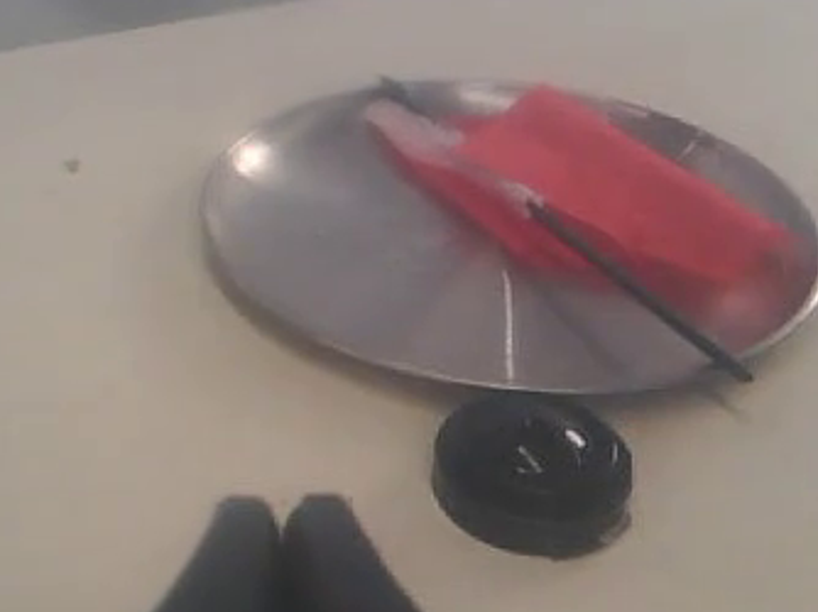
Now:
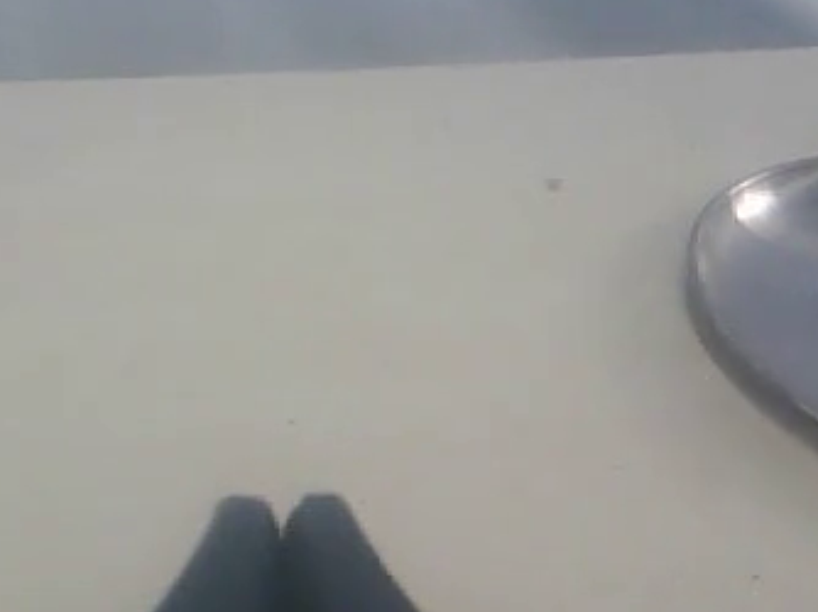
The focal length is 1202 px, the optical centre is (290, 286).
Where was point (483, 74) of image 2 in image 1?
out of view
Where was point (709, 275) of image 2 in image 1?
[221, 230]
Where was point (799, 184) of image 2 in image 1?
[290, 132]
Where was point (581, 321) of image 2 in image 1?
[110, 296]
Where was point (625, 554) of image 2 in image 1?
[167, 511]
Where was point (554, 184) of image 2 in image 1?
[73, 167]
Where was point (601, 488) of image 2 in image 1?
[140, 453]
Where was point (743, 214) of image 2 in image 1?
[244, 168]
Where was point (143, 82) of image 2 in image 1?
out of view
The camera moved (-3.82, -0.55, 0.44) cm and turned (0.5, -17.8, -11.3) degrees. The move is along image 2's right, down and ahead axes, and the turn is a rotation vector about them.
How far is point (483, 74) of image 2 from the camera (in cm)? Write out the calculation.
In image 1: out of view, so can't triangulate
Depth by eye ≈ 71.2 cm
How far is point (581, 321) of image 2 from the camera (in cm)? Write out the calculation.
In image 1: (110, 296)
Lens distortion: small
Corrected for the turn = (110, 296) rotated by (-0.5, 17.8, 11.3) degrees = (485, 308)
Parallax in x = 485 - 581 = -96 px
Pixels from centre = 485 - 290 = 195 px
Depth = (focal length * move right - pixels from centre * move ahead) / parallax = (1202 * (-3.82) - 195 * 0.44) / (-96) = (-4591.64 - 85.8) / (-96) = -4677.44 / (-96) = 48.7 cm
